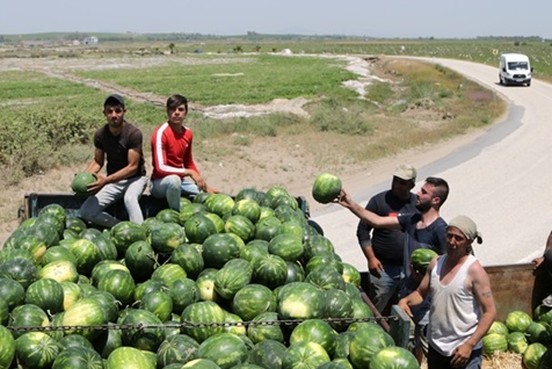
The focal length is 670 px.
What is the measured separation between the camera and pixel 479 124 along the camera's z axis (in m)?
31.4

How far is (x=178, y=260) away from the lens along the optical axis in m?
6.41

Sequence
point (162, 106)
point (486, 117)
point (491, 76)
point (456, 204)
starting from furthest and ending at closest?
point (491, 76) > point (162, 106) > point (486, 117) > point (456, 204)

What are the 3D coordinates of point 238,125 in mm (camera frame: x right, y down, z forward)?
(-1606, -2462, 28025)

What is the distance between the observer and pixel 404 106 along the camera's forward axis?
38.1m

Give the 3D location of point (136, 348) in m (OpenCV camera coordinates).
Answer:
(-1.07, 1.26, 5.03)

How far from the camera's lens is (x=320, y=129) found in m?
27.9

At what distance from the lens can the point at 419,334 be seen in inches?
237

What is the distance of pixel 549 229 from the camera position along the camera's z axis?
1421 centimetres

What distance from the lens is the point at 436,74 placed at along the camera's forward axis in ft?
199

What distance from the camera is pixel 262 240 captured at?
682cm

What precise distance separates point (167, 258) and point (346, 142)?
19096mm

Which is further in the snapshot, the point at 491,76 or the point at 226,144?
the point at 491,76

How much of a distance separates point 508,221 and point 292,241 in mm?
9649

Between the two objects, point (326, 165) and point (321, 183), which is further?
point (326, 165)

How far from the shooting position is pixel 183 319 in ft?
17.8

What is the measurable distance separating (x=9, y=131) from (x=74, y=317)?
15.4m

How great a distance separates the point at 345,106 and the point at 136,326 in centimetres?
3364

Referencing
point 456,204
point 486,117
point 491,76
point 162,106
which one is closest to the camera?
point 456,204

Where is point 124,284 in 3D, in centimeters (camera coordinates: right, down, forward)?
(-135, 89, 584)

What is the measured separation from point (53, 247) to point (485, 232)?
32.7 ft

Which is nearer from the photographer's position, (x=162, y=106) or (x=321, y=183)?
(x=321, y=183)

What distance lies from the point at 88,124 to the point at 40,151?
4517 mm
